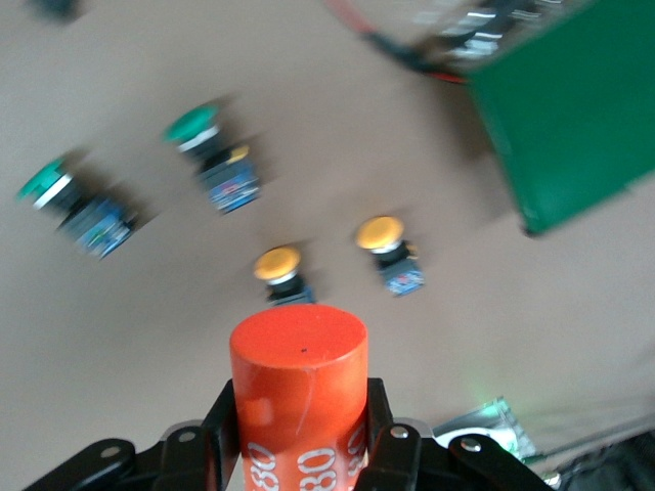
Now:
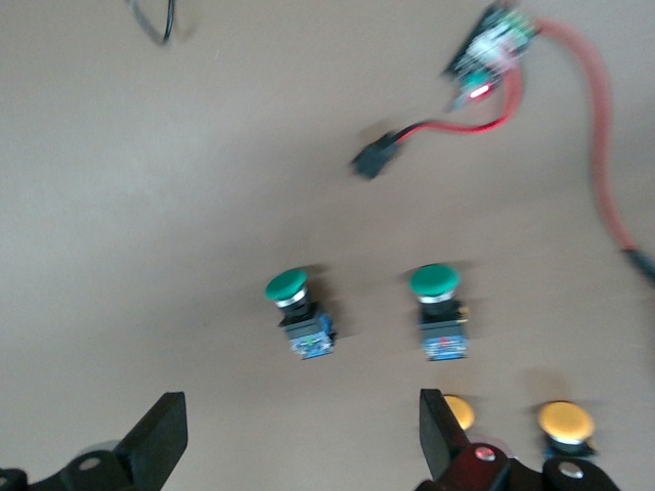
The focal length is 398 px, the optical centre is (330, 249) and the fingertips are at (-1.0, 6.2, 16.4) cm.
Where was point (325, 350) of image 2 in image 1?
[123, 239]
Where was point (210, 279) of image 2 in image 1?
out of view
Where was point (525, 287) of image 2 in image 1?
[295, 107]
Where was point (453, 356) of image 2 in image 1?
[246, 200]
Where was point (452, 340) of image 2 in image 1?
[235, 183]
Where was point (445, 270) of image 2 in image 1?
[200, 109]
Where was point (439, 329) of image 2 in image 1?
[214, 176]
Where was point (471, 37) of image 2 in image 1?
out of view
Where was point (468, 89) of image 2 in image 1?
out of view
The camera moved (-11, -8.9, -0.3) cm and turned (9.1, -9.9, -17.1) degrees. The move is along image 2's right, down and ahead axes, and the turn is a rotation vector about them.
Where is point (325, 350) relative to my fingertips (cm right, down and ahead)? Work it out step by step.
Match in image 1: (123, 239)
Lens distortion: small
Corrected for the turn = (123, 239) rotated by (-9.1, 9.9, 17.1) degrees = (205, 254)
Parallax in x = 205 - 325 = -120 px
Pixels from centre = 205 - 330 = -125 px
Depth = (focal length × move right - pixels from centre × move ahead) / parallax = (398 × (-11) - (-125) × (-0.3)) / (-120) = (-4378 - 37.5) / (-120) = -4415.5 / (-120) = 36.8 cm
Right of the camera = (x - centre x) × depth / focal length = (325 - 330) × 36.8 / 398 = -0.5 cm
Down from the camera = (y - centre y) × depth / focal length = (350 - 249) × 36.8 / 398 = 9.3 cm
Offset = (right, down, depth) - fingertips = (-0.5, 9.3, 36.8) - (-1.0, 6.2, 16.4) = (0.5, 3.1, 20.4) cm
Between the fingers? no
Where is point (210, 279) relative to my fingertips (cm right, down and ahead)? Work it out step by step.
Match in image 1: out of view, so can't triangulate
Estimated depth ≈ 38.4 cm
Right of the camera = (x - centre x) × depth / focal length = (210 - 330) × 38.4 / 398 = -11.6 cm
Down from the camera = (y - centre y) × depth / focal length = (279 - 249) × 38.4 / 398 = 2.9 cm
Offset = (right, down, depth) - fingertips = (-11.6, 2.9, 38.4) - (-1.0, 6.2, 16.4) = (-10.6, -3.3, 22.0) cm
Between the fingers? no
